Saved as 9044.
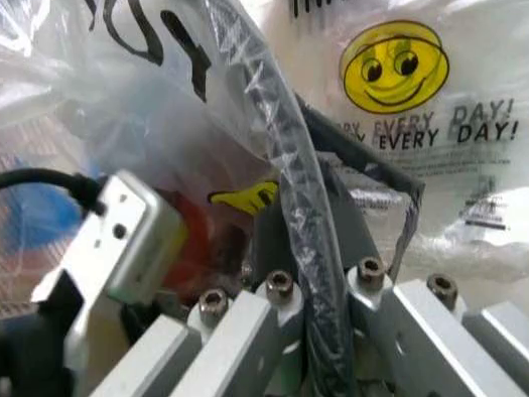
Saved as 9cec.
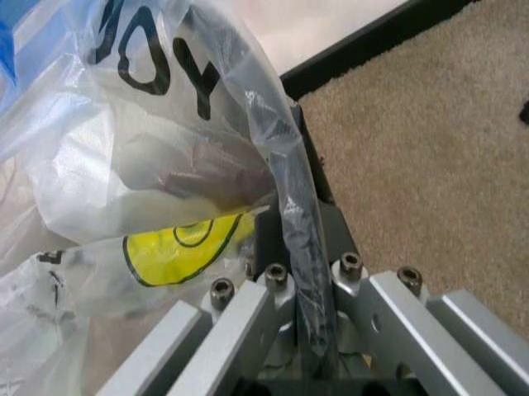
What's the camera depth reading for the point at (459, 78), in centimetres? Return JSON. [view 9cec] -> {"estimate_cm": 37.1}
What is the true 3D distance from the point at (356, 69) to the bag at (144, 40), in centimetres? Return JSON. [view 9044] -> {"estimate_cm": 29.4}
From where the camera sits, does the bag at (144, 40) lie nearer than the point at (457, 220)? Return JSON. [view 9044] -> {"estimate": true}
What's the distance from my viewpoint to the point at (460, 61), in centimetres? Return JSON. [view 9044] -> {"estimate_cm": 31.3}
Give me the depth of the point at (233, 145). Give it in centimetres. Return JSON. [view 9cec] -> {"estimate_cm": 12.5}
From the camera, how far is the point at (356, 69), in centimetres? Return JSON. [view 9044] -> {"estimate_cm": 36.7}
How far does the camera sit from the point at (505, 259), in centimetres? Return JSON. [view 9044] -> {"estimate_cm": 32.5}
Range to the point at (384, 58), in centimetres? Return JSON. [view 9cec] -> {"estimate_cm": 43.1}
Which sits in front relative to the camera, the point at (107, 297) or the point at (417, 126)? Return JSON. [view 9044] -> {"estimate": "point at (107, 297)"}
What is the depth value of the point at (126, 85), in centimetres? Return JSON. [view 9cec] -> {"estimate_cm": 11.5}
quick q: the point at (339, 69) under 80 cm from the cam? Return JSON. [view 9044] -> {"estimate": true}
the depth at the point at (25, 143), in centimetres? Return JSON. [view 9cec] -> {"estimate_cm": 12.5}
